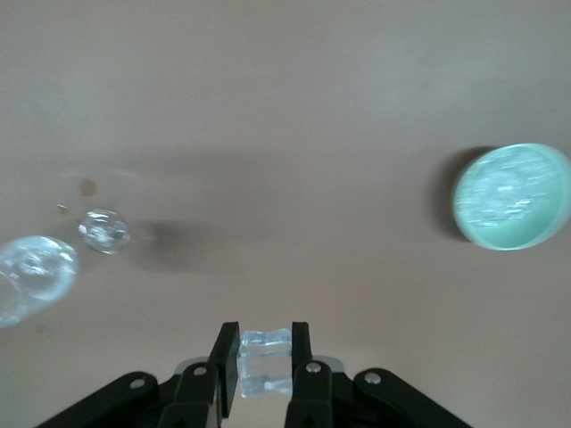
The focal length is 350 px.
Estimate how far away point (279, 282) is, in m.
0.520
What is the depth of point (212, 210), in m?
0.493
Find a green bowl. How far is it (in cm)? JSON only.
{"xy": [513, 196], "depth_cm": 44.2}
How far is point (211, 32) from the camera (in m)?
0.429
